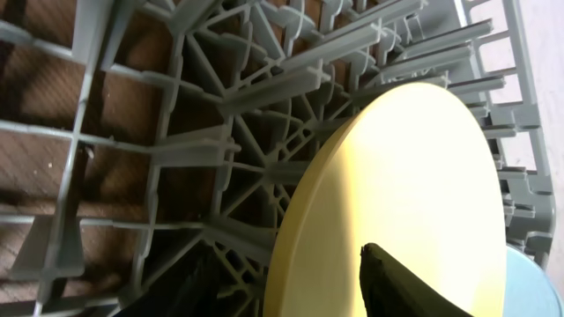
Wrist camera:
The grey dishwasher rack located at (176,150) right of the gripper? (yes/no)
no
how far is the grey dishwasher rack located at (176,150) in front of gripper along the direction its pointing
Report lengths in inches.
approx. 1.4 inches
